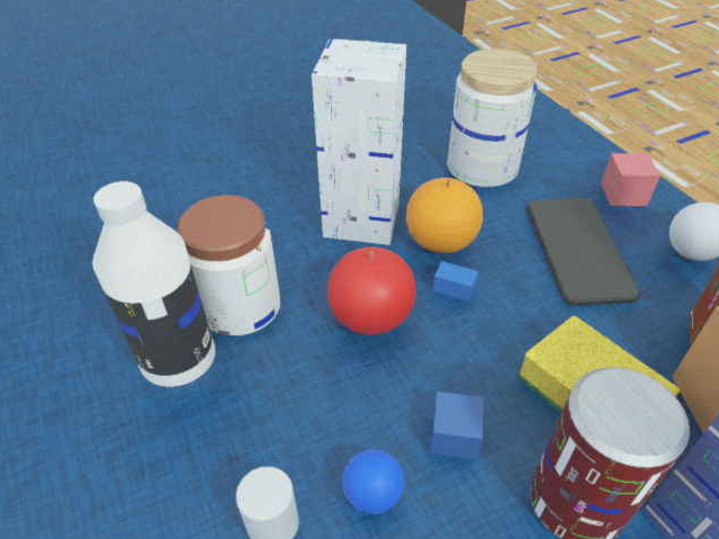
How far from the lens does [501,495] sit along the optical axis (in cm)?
43.1

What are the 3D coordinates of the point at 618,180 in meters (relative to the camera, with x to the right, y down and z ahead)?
(0.274, -0.094, 0.645)

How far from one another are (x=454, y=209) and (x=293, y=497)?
30.0cm

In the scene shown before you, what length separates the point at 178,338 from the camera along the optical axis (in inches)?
18.32

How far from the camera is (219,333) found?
1.749 feet

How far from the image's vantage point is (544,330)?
54.0cm

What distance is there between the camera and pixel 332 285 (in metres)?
0.510

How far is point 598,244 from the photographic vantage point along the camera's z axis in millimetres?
608

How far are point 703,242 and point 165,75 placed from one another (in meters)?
0.723

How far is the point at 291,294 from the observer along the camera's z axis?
575mm

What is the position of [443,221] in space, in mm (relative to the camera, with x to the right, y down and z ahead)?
(78, -45, 565)

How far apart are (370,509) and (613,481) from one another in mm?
156

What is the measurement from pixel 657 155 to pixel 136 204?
7.740 ft

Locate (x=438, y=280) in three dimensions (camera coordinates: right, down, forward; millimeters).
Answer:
(73, 11, 564)

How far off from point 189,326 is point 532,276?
326mm

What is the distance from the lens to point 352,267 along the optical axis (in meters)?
0.502

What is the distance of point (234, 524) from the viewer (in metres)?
0.417
